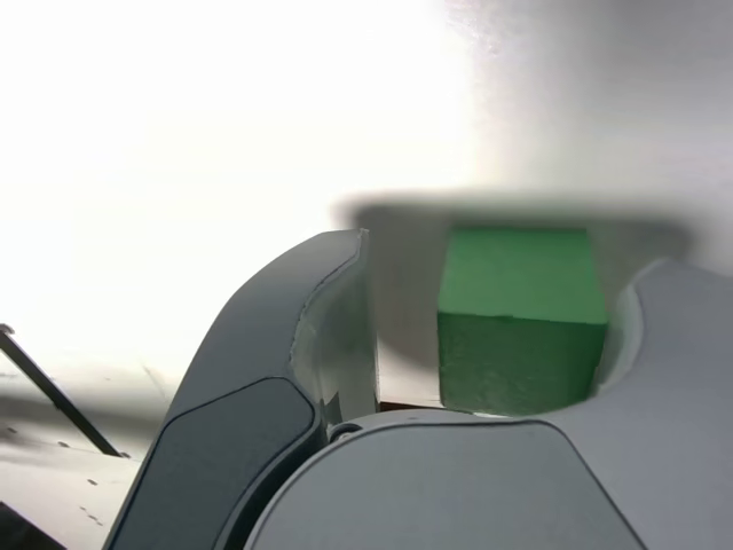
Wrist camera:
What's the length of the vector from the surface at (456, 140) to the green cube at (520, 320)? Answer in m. 0.053
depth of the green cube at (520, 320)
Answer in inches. 4.0
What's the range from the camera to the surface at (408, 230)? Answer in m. 0.147
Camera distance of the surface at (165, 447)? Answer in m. 0.066
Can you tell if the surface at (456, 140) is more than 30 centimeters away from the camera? Nope
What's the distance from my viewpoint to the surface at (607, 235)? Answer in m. 0.129
